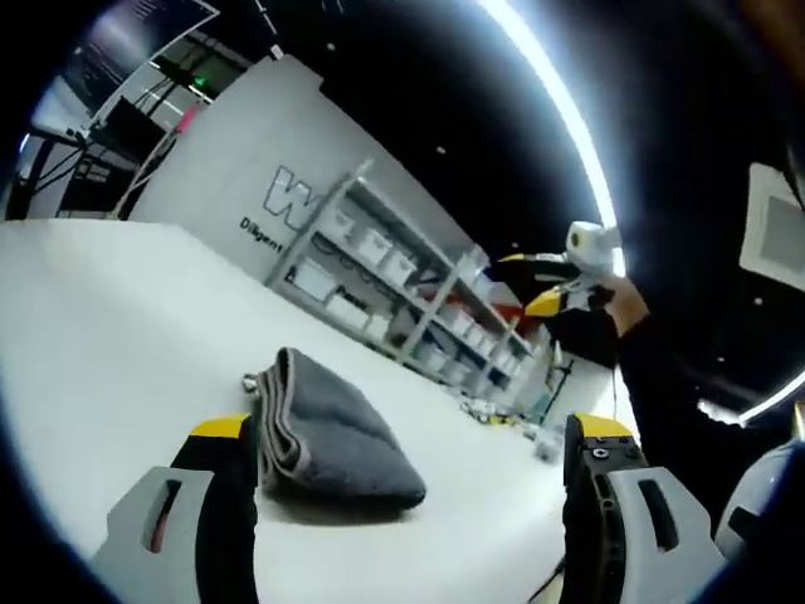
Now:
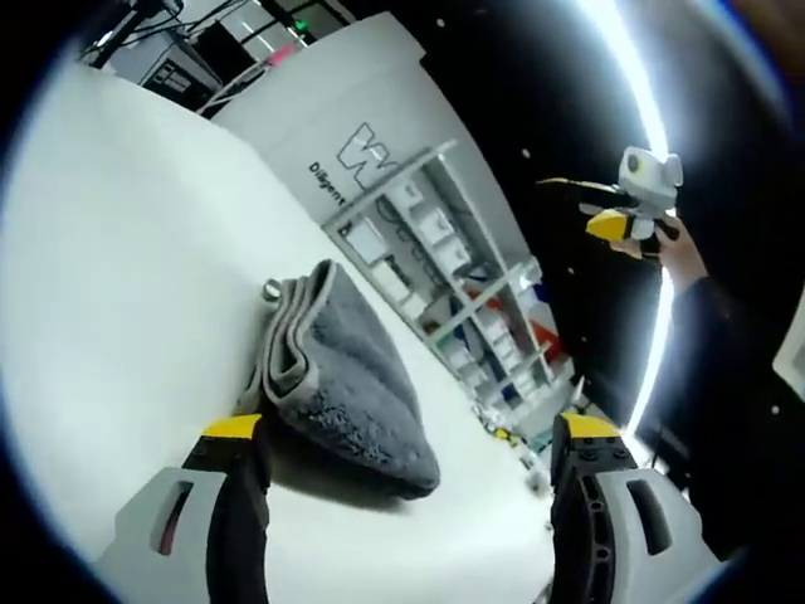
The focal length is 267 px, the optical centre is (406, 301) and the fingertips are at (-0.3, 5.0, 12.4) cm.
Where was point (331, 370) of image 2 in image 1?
[314, 437]
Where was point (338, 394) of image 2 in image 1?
[326, 454]
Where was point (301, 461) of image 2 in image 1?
[303, 501]
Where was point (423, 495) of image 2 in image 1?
[414, 503]
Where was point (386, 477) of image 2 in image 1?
[379, 497]
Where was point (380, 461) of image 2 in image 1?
[370, 488]
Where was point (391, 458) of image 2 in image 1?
[379, 484]
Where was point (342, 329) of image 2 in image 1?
[313, 402]
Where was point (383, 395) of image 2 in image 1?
[360, 440]
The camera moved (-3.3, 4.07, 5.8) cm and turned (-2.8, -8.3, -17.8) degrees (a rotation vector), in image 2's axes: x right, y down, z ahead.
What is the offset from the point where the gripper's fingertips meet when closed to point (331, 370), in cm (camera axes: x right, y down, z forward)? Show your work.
In image 1: (314, 437)
Lens distortion: too large to triangulate
Depth by eye ~ 15.8 cm
Right of the camera ~ -4.7 cm
Down from the camera ~ 4.3 cm
From the fingertips = (right, down, depth) - fingertips = (-4.7, 4.3, 15.8) - (-0.3, 5.0, 12.4) = (-4.4, -0.7, 3.4) cm
Between the fingers? no
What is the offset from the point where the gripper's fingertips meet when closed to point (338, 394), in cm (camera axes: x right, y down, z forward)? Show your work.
In image 1: (326, 454)
Lens distortion: too large to triangulate
Depth by eye ~ 13.9 cm
Right of the camera ~ -3.8 cm
Down from the camera ~ 5.2 cm
From the fingertips = (right, down, depth) - fingertips = (-3.8, 5.2, 13.9) - (-0.3, 5.0, 12.4) = (-3.5, 0.2, 1.5) cm
Between the fingers? maybe
